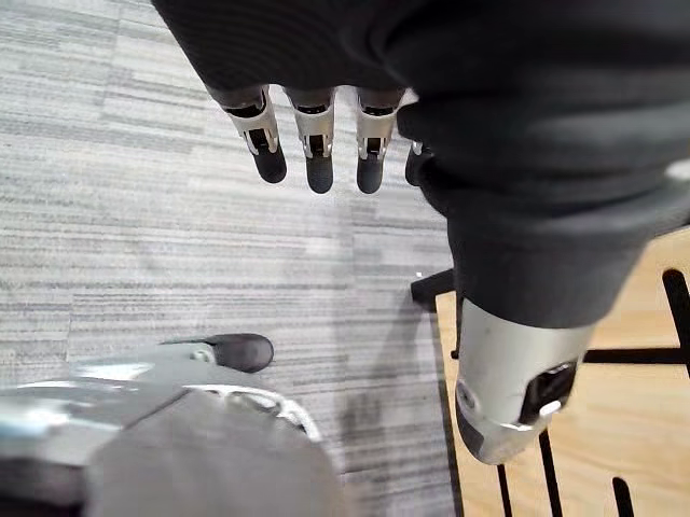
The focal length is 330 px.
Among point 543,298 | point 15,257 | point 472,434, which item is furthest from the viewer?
point 15,257

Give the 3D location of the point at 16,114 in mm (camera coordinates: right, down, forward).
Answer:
(-612, -278, 582)

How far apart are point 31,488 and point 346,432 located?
51.2cm

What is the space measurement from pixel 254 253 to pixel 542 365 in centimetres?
61.2

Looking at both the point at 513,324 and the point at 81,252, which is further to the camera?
the point at 81,252

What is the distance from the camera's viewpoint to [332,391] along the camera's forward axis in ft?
2.011

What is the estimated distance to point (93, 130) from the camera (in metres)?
0.612

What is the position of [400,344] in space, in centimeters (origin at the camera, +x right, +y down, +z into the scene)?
(9.6, 15.7, 67.2)

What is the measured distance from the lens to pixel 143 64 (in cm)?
68.2

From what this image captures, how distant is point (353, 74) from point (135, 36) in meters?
0.893

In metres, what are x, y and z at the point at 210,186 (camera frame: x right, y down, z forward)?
(-0.284, -0.161, 0.646)

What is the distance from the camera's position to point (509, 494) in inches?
20.43

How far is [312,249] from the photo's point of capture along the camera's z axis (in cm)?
67.3

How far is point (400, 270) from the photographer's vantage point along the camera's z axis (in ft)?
2.352

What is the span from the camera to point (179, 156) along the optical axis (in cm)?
64.6

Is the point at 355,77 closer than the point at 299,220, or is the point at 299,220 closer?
the point at 355,77

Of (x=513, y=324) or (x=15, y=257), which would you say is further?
(x=15, y=257)

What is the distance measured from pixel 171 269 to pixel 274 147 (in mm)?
523

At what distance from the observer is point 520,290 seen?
66mm

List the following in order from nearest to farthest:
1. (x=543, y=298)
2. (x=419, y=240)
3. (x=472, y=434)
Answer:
(x=543, y=298)
(x=472, y=434)
(x=419, y=240)

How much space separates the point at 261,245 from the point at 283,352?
0.213m

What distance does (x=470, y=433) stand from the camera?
0.095 m

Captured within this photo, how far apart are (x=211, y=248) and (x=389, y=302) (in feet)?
1.209
